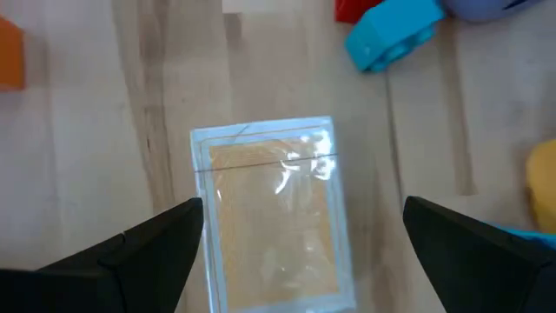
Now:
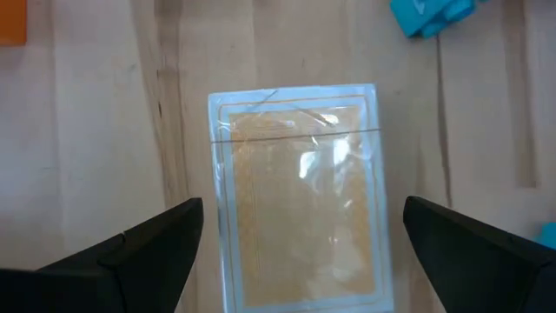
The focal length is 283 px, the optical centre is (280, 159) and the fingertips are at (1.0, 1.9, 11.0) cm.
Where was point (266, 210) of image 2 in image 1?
[245, 228]
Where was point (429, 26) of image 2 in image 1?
[377, 64]
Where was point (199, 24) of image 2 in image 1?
[180, 65]
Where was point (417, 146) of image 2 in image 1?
[373, 165]
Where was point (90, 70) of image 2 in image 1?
[84, 109]
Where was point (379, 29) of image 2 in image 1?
[335, 67]
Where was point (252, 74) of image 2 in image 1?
[227, 111]
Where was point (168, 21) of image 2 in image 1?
[153, 62]
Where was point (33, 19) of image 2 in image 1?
[30, 66]
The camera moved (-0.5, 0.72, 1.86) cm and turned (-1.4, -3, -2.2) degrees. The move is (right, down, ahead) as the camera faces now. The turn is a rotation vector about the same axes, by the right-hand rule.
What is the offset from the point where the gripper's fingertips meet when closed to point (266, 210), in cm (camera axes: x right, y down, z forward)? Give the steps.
In image 1: (245, 228)
Lens distortion: small
Without the rotation = (245, 228) rotated by (1.4, 3, 2.2) degrees = (258, 219)
Shift in y = 219 - 210 = 9 px, too small to triangulate
Depth by eye ~ 10.6 cm
Right of the camera = (x - centre x) * depth / focal length = (266 - 280) * 10.6 / 283 = -0.5 cm
Down from the camera = (y - centre y) * depth / focal length = (210 - 159) * 10.6 / 283 = 1.9 cm
From the fingertips = (right, down, depth) - fingertips = (-0.5, 1.9, 10.6) - (1.0, 1.9, 11.0) = (-1.5, 0.0, -0.4) cm
If I closed now, would that point be between the fingertips? yes
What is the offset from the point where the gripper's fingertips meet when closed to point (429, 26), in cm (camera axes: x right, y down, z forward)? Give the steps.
In image 1: (377, 64)
Lens distortion: small
Without the rotation = (377, 64) rotated by (1.4, 3, 2.2) degrees = (399, 58)
Shift in y = 58 - 26 = 32 px
Pixels from centre = 58 - 159 = -101 px
Depth = (focal length * move down - pixels from centre * move ahead) / shift = (283 * 0.72 - (-101) * 1.86) / 32 = (203.76 - (-187.86)) / 32 = 391.62 / 32 = 12.2 cm
Right of the camera = (x - centre x) * depth / focal length = (429 - 280) * 12.2 / 283 = 6.4 cm
Down from the camera = (y - centre y) * depth / focal length = (26 - 159) * 12.2 / 283 = -5.7 cm
From the fingertips = (right, down, depth) - fingertips = (6.4, -5.7, 12.2) - (1.0, 1.9, 11.0) = (5.4, -7.6, 1.2) cm
If I closed now, would that point be between the fingertips? no
